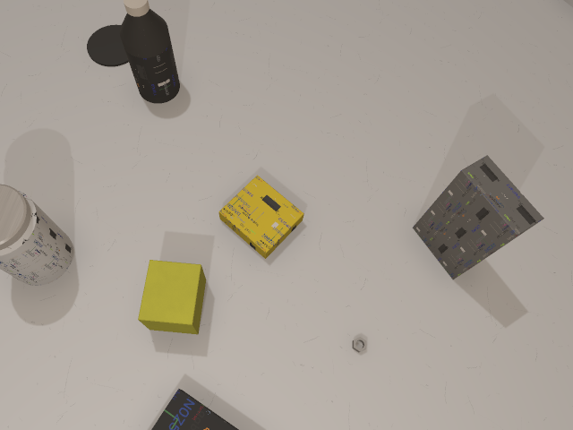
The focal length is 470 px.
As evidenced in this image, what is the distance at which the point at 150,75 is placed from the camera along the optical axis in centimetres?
66.7

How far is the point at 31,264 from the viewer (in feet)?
1.761

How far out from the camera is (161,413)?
0.554 metres

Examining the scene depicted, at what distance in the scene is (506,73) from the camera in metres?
0.797

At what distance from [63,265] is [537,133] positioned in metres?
0.723

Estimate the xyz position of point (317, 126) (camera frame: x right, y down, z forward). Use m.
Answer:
(0.047, -0.136, 0.730)

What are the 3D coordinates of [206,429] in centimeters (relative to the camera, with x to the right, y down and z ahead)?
(-9.0, 24.1, 52.4)

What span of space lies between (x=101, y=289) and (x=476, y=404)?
493mm

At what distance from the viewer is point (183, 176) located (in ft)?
2.231

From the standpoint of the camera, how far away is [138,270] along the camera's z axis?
2.035 feet

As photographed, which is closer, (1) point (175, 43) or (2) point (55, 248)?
(2) point (55, 248)

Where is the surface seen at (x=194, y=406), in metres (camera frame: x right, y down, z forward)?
(-0.105, 0.218, 0.533)

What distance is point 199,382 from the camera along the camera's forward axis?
1.872 ft

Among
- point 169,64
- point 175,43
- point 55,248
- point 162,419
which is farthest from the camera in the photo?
point 175,43

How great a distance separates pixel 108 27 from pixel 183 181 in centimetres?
32.1

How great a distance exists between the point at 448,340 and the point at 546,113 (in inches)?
16.28

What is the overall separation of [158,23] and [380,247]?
0.425 m

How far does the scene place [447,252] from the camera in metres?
0.625

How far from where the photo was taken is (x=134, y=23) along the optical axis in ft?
1.968

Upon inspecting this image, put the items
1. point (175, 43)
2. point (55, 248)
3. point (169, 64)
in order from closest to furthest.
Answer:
point (55, 248) → point (169, 64) → point (175, 43)

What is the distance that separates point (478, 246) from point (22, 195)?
20.47 inches
